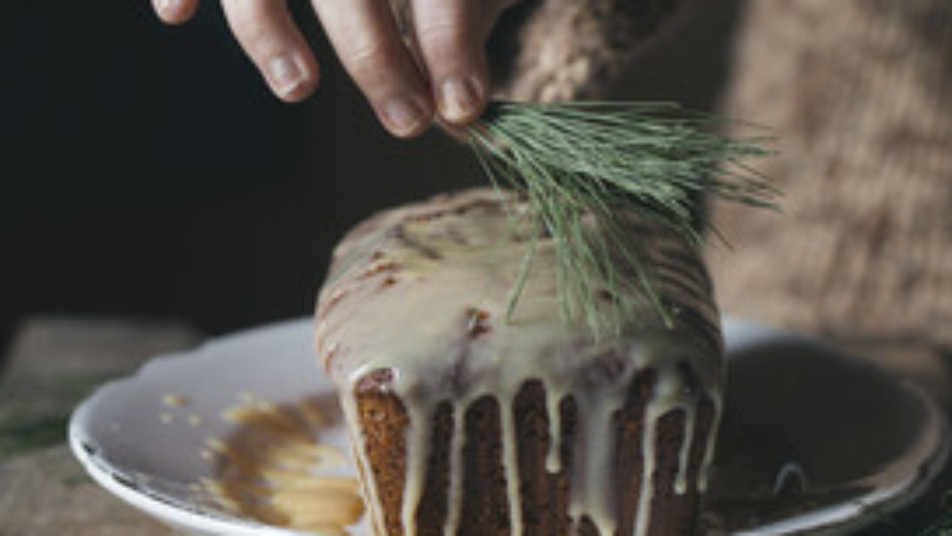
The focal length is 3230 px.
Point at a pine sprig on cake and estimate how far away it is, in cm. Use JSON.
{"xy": [614, 187], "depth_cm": 98.6}
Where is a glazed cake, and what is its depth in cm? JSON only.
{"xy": [516, 387], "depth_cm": 91.7}
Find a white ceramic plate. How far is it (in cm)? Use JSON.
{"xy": [757, 488], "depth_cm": 100.3}
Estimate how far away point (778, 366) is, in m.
1.082
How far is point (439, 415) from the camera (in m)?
0.928
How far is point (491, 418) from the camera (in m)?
0.928
